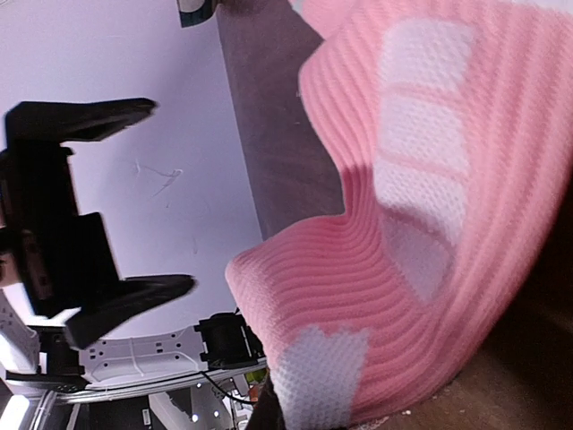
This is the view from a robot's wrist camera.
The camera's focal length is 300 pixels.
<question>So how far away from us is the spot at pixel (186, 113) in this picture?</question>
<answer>21.3 inches.</answer>
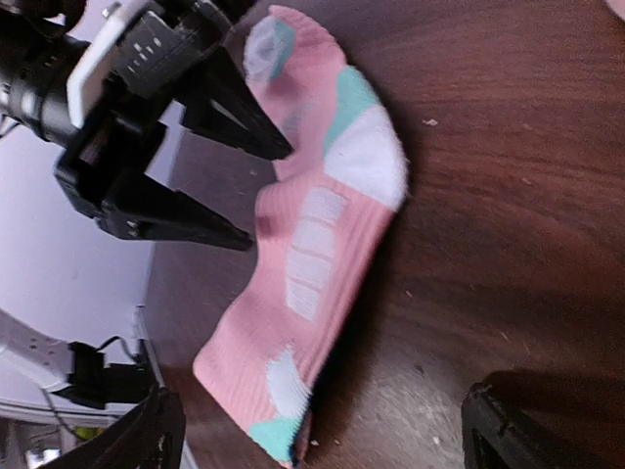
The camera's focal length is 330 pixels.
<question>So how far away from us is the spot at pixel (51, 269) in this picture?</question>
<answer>19.5 inches.</answer>
